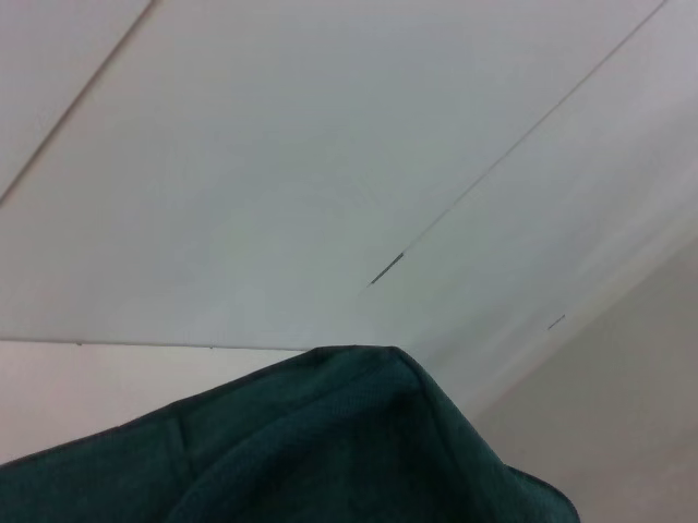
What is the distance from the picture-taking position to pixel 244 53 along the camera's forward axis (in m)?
0.33

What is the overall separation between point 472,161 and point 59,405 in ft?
1.20

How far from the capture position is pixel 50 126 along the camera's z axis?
302 mm

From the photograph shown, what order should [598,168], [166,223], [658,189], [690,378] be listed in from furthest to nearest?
[690,378]
[658,189]
[598,168]
[166,223]

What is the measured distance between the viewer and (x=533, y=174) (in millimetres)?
656

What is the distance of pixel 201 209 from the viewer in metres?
0.41

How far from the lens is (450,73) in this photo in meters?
0.44

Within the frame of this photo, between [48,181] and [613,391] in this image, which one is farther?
[613,391]

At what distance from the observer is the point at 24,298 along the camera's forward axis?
1.253 ft

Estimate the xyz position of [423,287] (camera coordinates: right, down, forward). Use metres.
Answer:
(0.090, 0.025, 0.735)

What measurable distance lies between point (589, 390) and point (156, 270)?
141.7 centimetres

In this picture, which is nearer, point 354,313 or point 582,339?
point 354,313

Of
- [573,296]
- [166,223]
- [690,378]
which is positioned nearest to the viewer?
[166,223]

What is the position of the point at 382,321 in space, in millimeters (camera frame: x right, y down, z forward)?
(45, 65, 746)

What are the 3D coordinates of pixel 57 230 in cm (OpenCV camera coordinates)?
(-15.1, -1.8, 35.5)

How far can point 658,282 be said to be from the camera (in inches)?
61.73

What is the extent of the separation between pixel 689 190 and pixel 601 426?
28.73 inches

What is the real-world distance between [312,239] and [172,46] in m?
0.23

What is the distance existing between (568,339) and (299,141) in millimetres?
1359

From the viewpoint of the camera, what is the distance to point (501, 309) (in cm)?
100.5

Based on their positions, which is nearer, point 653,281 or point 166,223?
point 166,223

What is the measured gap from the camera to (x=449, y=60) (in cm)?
43.1

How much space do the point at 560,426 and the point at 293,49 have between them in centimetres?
149.7
